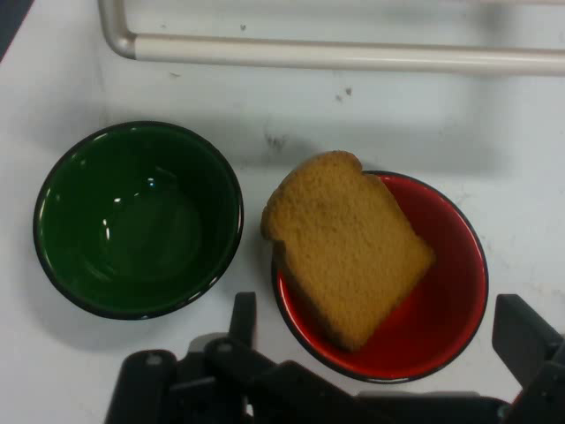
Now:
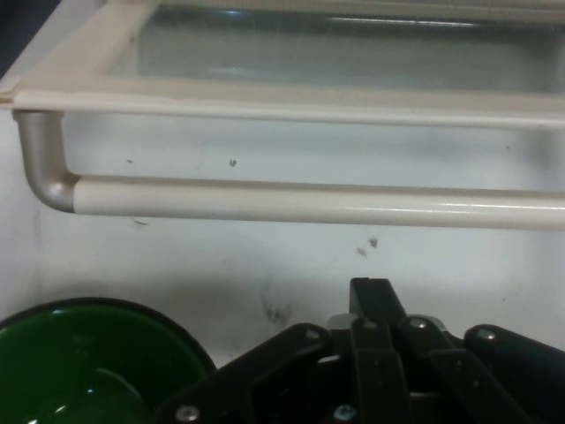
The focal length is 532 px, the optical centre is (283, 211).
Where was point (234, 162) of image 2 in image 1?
[244, 26]
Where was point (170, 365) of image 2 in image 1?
[201, 166]
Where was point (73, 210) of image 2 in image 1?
[135, 57]
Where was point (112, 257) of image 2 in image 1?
[155, 99]
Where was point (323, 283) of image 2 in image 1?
[309, 120]
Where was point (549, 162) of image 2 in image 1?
[496, 27]
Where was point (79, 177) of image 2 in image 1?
[137, 35]
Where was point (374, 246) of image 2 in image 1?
[349, 93]
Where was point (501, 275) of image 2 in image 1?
[442, 114]
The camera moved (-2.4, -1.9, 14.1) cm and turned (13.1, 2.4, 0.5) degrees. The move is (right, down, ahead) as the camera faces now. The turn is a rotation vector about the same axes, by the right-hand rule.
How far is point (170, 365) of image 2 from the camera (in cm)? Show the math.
Same point in image 1: (201, 166)
Lens distortion: small
Corrected for the turn = (201, 166) rotated by (-13.1, -2.4, -0.5) degrees = (177, 289)
Shift in y = 289 - 365 = -76 px
Pixels from centre = 289 - 211 = 78 px
Depth = (focal length · move down - pixels from centre · move ahead) / shift = (532 · (-1.9) - 78 · 14.1) / (-76) = (-1010.8 - 1099.8) / (-76) = -2110.6 / (-76) = 27.8 cm
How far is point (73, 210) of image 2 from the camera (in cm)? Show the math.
Same point in image 1: (135, 57)
Lens distortion: small
Corrected for the turn = (135, 57) rotated by (-13.1, -2.4, -0.5) degrees = (116, 183)
Shift in x = 116 - 73 = 43 px
Pixels from centre = 116 - 283 = -167 px
Depth = (focal length · move right - pixels from centre · move ahead) / shift = (532 · (-2.4) - (-167) · 14.1) / 43 = (-1276.8 - (-2354.7)) / 43 = 1077.9 / 43 = 25.1 cm
